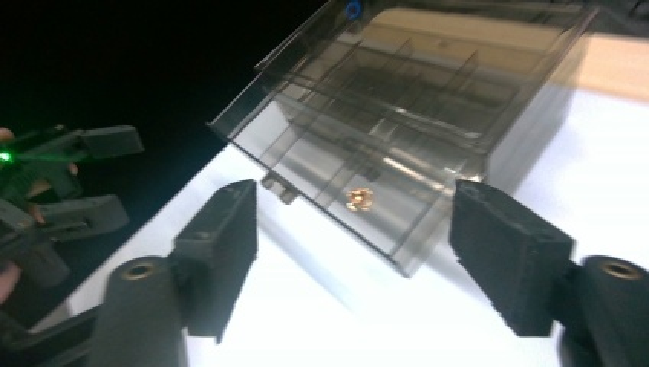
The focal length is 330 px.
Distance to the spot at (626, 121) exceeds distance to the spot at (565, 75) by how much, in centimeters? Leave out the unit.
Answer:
4.4
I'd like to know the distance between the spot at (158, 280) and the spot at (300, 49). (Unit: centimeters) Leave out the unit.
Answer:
30.8
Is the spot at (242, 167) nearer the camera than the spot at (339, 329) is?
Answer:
Nope.
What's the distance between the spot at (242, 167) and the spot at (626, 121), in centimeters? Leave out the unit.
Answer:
37.3
